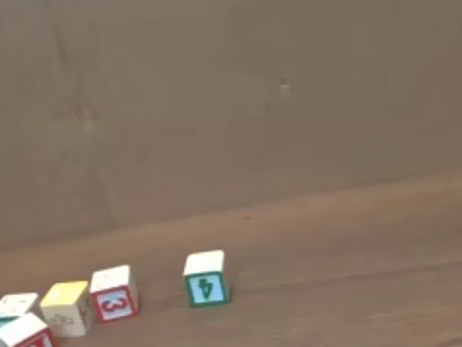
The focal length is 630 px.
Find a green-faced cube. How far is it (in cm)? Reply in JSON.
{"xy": [206, 285], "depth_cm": 47.7}
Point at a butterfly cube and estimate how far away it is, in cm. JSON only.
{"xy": [26, 336], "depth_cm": 43.8}
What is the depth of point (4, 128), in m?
0.613
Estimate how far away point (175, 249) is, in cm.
58.1
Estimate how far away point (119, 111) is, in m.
0.602
